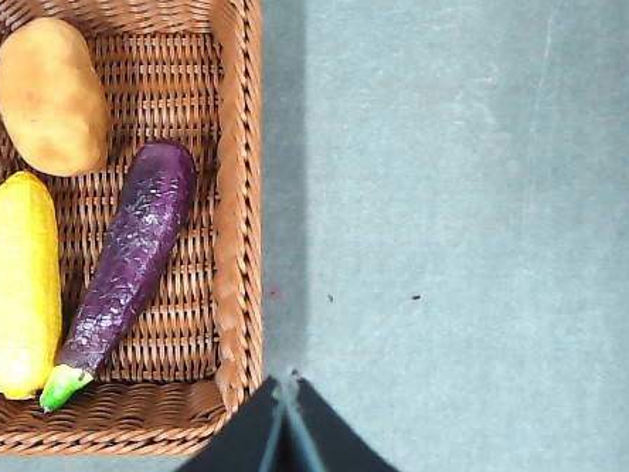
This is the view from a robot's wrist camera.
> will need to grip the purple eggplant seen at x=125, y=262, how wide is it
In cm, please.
About 3.4 centimetres.
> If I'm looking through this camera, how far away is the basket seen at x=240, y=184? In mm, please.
About 349 millimetres.
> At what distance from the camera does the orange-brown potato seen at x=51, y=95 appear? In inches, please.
About 13.9 inches.
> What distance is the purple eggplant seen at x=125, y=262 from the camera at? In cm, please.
About 36.1 centimetres.
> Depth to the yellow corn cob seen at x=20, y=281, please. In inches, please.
About 14.2 inches.
